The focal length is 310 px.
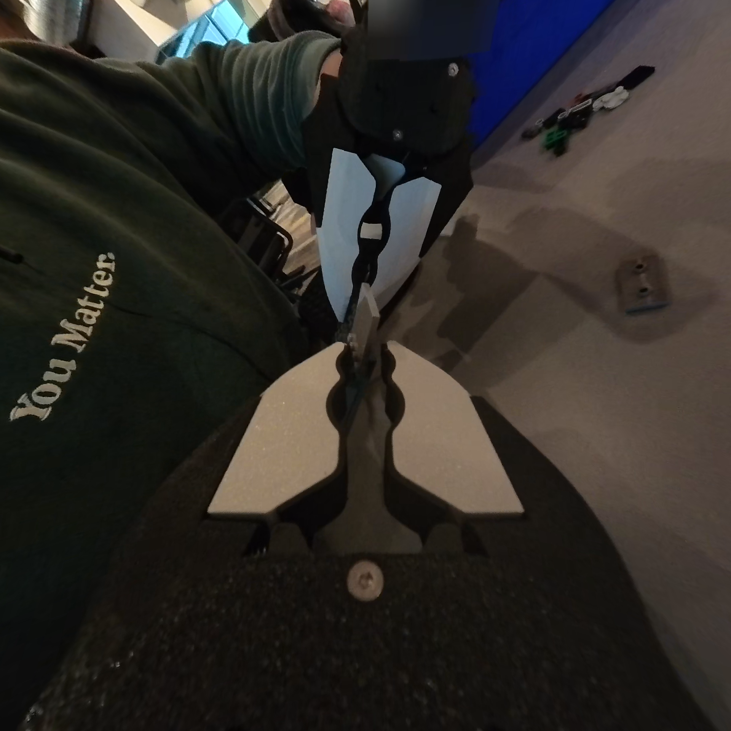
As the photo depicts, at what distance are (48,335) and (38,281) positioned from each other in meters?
0.038

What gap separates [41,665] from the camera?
0.529ft

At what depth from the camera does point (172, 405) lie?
216 millimetres

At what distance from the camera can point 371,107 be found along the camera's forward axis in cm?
15.8

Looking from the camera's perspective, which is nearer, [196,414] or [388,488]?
[388,488]

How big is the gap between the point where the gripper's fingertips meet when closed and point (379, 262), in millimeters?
63

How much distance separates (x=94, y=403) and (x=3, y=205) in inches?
5.66

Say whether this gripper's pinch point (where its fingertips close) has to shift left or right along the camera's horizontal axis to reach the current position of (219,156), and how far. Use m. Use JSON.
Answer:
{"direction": "left", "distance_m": 0.162}

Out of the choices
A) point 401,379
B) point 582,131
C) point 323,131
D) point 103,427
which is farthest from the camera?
point 582,131

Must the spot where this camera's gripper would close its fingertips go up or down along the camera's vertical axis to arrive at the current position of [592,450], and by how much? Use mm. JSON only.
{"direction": "down", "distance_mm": 47}

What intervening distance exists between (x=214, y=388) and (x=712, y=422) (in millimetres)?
272

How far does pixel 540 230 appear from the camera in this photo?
22.2 cm

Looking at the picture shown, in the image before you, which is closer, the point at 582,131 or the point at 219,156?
the point at 582,131

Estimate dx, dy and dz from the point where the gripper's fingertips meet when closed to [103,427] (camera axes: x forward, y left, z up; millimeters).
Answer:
(46, 162, -47)

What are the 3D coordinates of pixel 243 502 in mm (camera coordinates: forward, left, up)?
(65, 26, -29)

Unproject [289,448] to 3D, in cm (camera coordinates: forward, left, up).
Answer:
(7.8, 1.9, -2.1)

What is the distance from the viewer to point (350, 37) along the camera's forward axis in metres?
0.150

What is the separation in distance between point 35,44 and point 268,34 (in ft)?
3.545

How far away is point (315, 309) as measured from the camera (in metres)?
0.357

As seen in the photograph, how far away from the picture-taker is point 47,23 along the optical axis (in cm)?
285.3

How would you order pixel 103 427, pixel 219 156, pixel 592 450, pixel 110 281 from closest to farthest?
pixel 592 450 < pixel 103 427 < pixel 110 281 < pixel 219 156

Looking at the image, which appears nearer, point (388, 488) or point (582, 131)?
point (388, 488)

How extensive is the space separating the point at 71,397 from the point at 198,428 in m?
0.073

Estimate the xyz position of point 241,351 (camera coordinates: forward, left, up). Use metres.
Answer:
(0.244, 0.099, 0.011)

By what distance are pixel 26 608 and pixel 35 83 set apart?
36.8 cm

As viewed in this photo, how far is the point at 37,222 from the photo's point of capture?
0.676ft

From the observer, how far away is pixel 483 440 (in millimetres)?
80
